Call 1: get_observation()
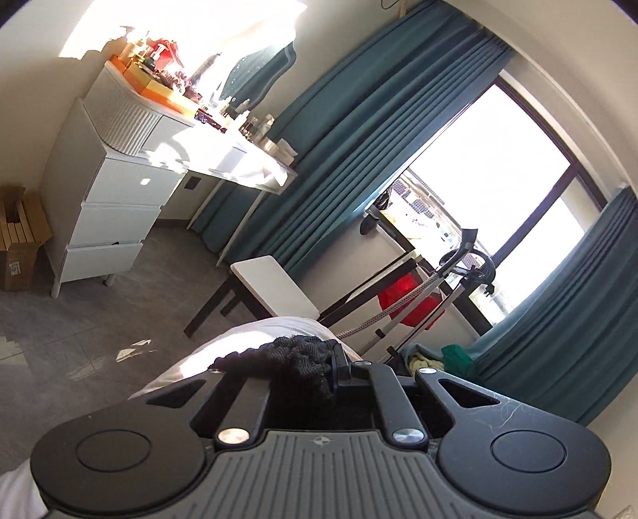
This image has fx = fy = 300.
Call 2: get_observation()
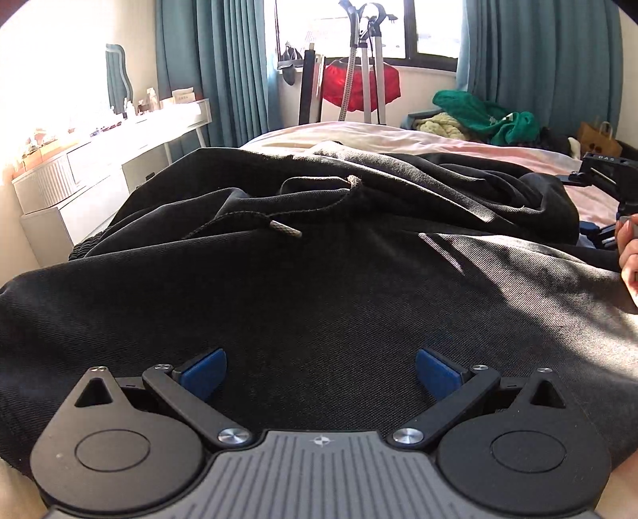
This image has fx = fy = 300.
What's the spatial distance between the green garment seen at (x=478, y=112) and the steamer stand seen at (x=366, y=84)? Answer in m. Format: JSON {"estimate_m": 0.63}
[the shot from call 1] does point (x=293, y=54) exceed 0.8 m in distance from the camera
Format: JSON {"estimate": true}
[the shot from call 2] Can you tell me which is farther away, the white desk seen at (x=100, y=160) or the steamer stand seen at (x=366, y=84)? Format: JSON {"estimate": "steamer stand"}
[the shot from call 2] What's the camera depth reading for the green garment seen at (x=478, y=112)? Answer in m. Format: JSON {"estimate_m": 1.23}
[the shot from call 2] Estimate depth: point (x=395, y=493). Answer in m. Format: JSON {"estimate_m": 0.04}
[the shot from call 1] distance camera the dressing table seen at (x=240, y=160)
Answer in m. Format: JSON {"estimate_m": 1.13}
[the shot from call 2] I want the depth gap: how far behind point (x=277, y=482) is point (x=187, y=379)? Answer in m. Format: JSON {"estimate_m": 0.05}
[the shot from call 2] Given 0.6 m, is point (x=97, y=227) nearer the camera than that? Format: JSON {"estimate": false}
